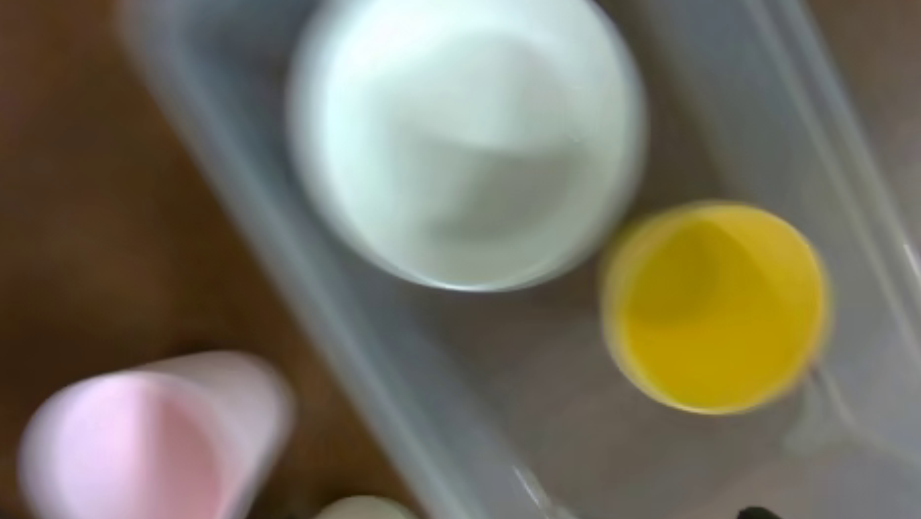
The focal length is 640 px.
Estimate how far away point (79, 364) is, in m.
0.32
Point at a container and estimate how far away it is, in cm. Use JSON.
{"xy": [584, 486], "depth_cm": 33.4}
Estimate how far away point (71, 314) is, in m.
0.32
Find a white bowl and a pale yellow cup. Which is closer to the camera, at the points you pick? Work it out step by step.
White bowl: at (470, 115), depth ≈ 26.3 cm
Pale yellow cup: at (714, 277), depth ≈ 21.6 cm
Depths: 21.6 < 26.3
Answer: pale yellow cup
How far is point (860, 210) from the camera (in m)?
0.31
